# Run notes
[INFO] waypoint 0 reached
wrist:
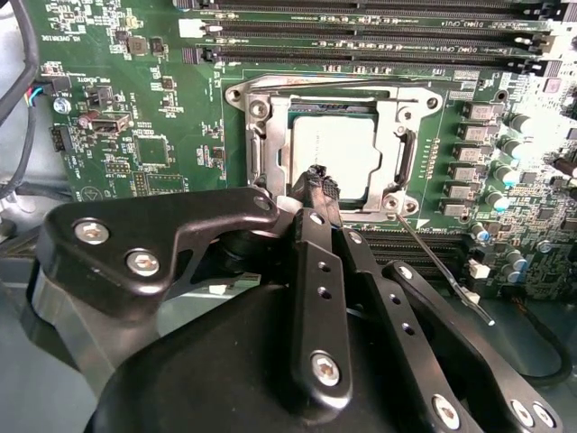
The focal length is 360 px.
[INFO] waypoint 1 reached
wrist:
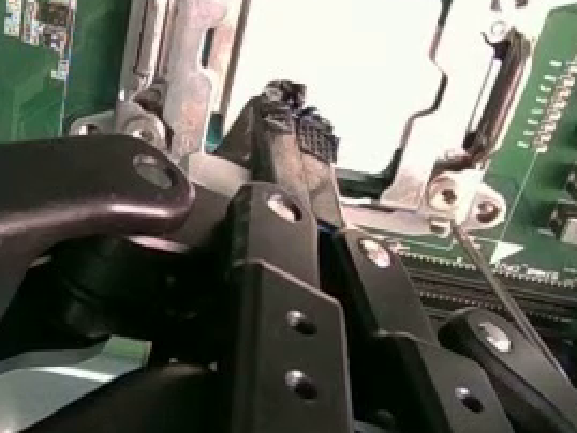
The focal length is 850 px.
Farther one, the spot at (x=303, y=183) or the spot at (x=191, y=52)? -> The spot at (x=191, y=52).
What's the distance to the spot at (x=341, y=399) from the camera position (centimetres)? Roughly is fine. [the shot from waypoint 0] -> Approx. 6 centimetres.
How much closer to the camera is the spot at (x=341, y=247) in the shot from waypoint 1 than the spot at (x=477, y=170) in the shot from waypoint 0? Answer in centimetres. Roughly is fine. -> 6 centimetres.
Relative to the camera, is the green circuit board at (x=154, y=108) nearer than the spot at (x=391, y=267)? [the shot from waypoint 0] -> No.
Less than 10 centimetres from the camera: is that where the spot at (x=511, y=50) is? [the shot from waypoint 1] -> No.
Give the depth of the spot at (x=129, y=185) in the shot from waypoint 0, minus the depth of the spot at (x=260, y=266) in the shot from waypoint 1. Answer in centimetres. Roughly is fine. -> 10 centimetres.
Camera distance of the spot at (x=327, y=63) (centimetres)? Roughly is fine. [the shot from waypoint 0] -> Approx. 16 centimetres.
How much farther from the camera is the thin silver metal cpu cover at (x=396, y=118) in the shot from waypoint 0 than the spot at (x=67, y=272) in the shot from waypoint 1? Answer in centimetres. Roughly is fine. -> 6 centimetres.
